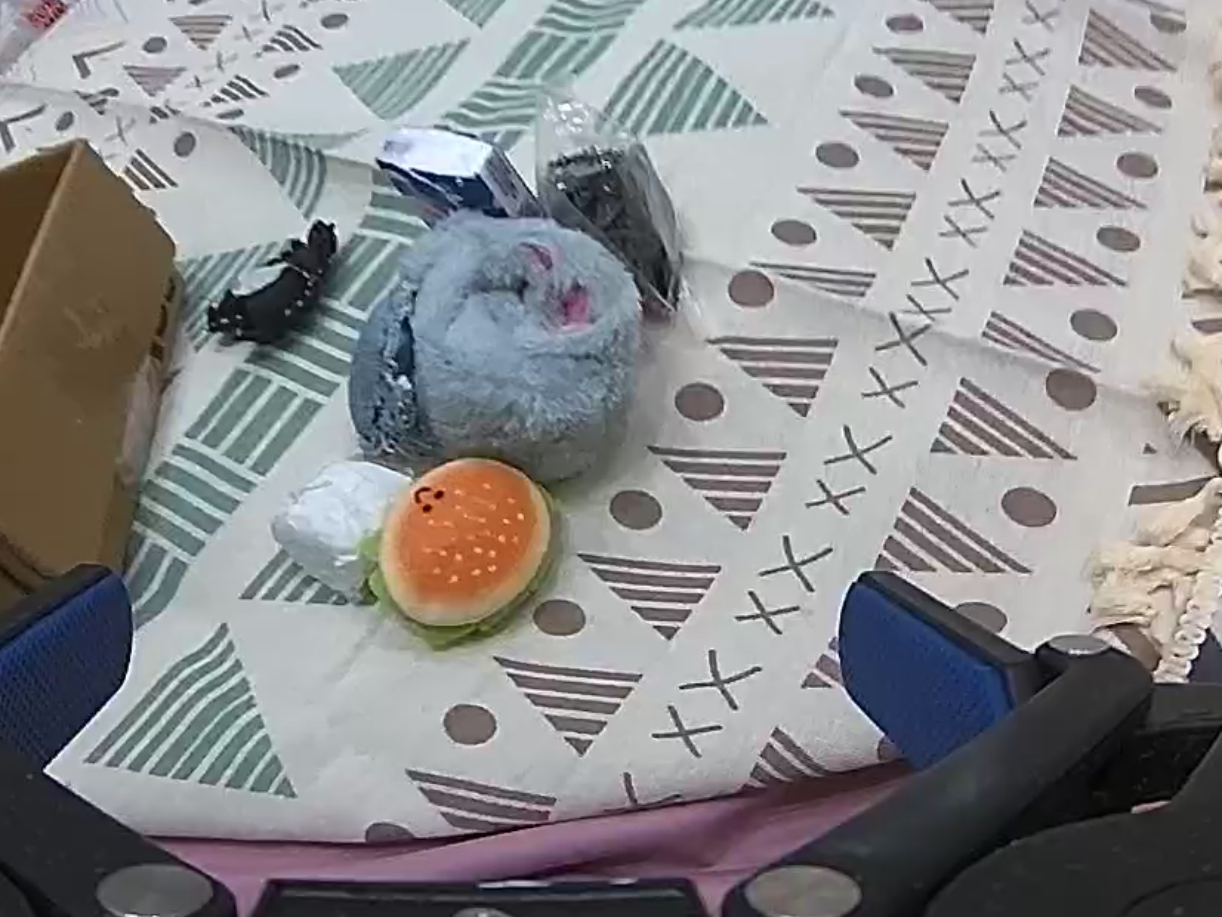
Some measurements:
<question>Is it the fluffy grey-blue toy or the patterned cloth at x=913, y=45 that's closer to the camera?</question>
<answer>fluffy grey-blue toy</answer>
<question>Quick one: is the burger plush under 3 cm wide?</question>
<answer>No</answer>
